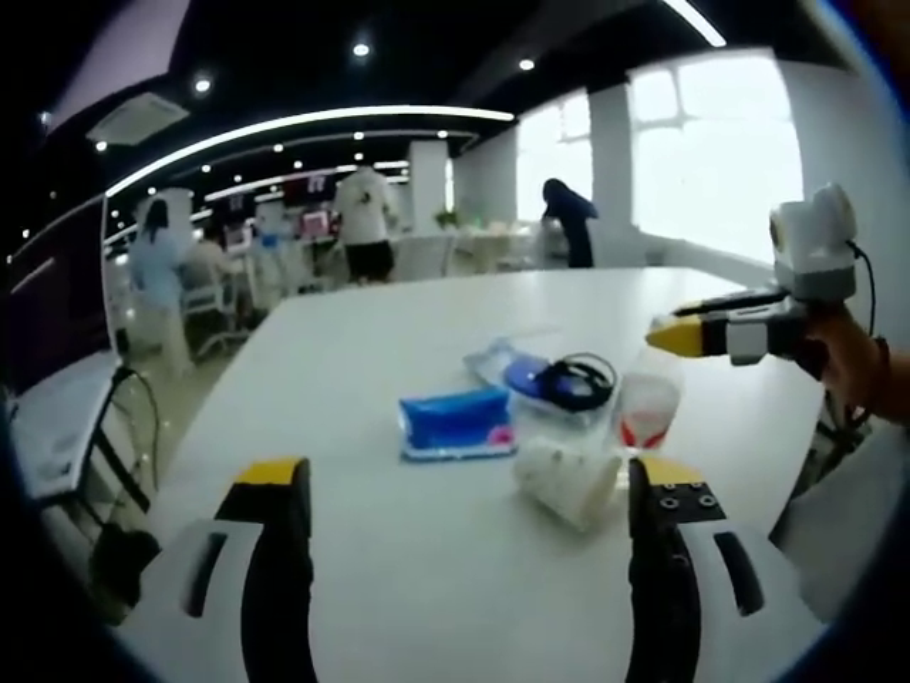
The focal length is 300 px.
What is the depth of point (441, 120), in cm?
440.7
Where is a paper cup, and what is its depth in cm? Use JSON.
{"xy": [570, 480], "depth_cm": 20.6}
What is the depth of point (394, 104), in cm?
338.2
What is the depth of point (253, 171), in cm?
410.6
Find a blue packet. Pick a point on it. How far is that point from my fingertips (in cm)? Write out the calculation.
Where the fingertips would meet: pixel (460, 449), depth ≈ 12.4 cm
Blue packet: pixel (465, 426), depth ≈ 33.7 cm
Forward = object depth − fingertip depth = 33.7 − 12.4 = 21.3 cm
Right of the fingertips ≈ 0.2 cm
Down from the fingertips ≈ 5.7 cm
Straight-line distance = √(forward² + right² + down²) = √(21.3² + 0.2² + 5.7²) = 22.1 cm
